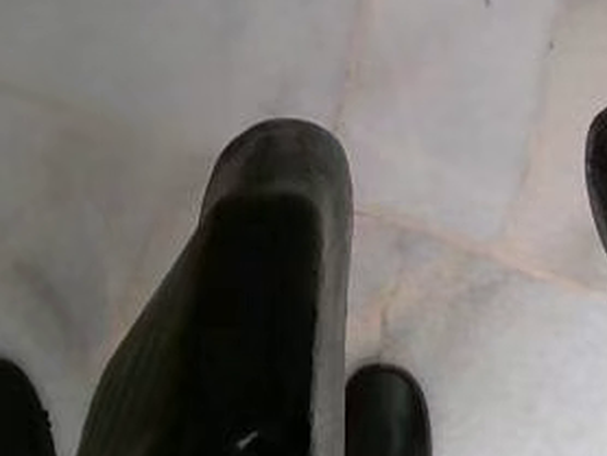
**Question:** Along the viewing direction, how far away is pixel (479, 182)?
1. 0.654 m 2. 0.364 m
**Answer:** 1

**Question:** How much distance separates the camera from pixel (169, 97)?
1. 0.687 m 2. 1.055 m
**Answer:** 1

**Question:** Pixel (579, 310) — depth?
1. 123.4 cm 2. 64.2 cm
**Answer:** 2

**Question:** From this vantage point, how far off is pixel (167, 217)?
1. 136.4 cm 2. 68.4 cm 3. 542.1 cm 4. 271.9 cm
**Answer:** 2

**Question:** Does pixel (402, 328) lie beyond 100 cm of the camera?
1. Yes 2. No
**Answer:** 2

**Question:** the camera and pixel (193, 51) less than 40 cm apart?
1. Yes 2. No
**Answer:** 2

